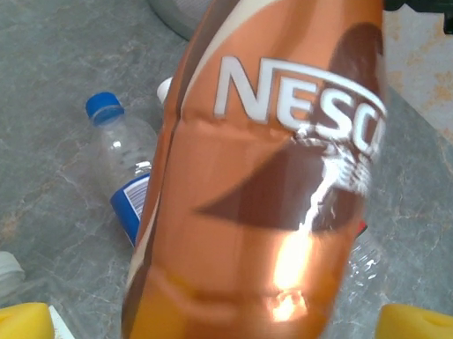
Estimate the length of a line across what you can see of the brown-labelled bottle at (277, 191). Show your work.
Physical span ≈ 4.8 cm
Edges: (153, 166), (362, 209)
Span in pixels = √((362 − 153)² + (209 − 166)²) = 213 px
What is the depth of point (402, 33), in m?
0.55
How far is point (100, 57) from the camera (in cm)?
38.0
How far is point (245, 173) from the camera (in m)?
0.07
